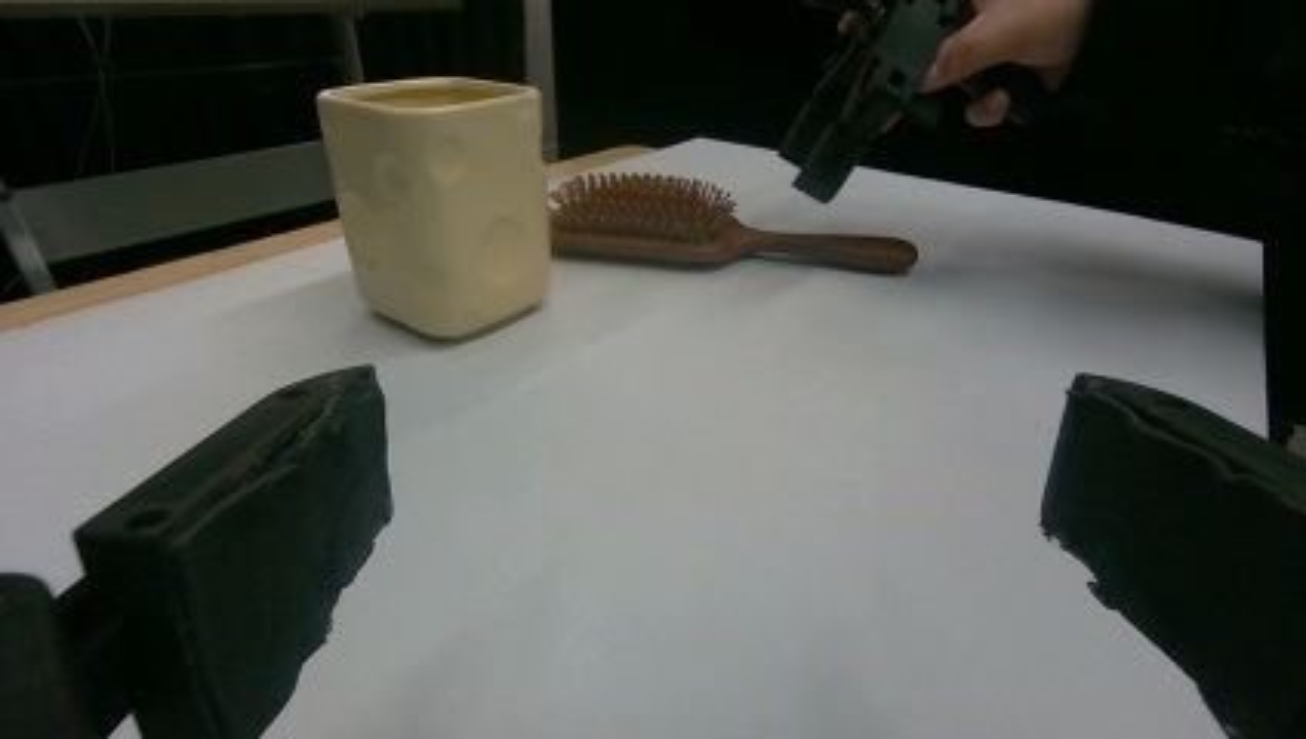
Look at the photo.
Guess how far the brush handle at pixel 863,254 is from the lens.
Approx. 41.3 centimeters

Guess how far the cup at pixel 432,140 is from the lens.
Approx. 27.5 centimeters

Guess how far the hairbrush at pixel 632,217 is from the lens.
Approx. 40.1 centimeters

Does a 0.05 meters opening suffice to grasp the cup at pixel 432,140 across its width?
No

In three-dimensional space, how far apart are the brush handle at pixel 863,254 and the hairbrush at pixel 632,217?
Approx. 14.4 centimeters

